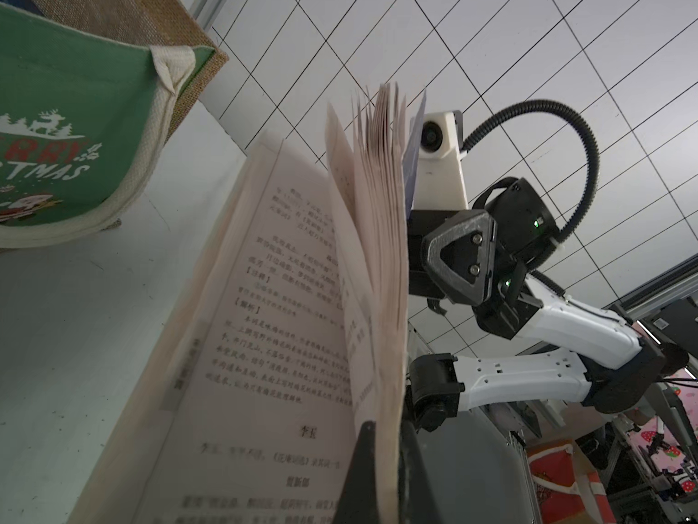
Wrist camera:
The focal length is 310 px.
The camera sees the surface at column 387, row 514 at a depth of 6.2 cm.
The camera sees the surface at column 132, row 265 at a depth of 37.6 cm.
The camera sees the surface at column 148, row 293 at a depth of 37.1 cm.
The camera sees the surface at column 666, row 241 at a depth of 55.5 cm.
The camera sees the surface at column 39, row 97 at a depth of 19.4 cm.
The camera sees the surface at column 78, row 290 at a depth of 32.5 cm.
